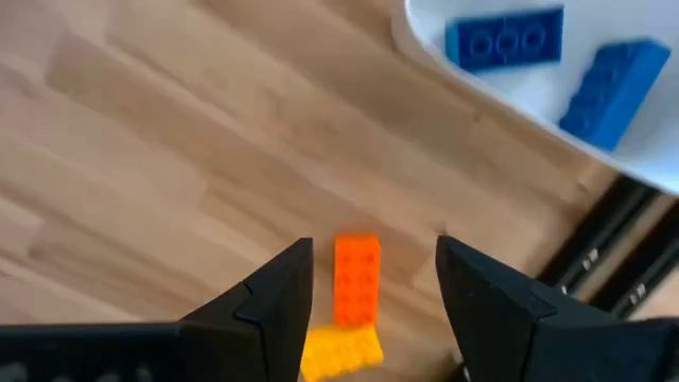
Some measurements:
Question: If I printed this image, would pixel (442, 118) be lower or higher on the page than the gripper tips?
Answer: higher

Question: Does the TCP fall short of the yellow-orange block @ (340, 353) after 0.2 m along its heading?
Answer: no

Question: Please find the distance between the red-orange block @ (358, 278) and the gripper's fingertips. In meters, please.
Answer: 0.144 m

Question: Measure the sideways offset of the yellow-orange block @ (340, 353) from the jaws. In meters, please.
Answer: left by 0.015 m

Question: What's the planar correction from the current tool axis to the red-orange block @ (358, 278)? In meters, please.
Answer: left by 0.002 m and down by 0.089 m

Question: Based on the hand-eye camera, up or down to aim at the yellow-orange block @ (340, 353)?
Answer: down

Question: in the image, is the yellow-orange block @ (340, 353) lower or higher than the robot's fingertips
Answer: lower

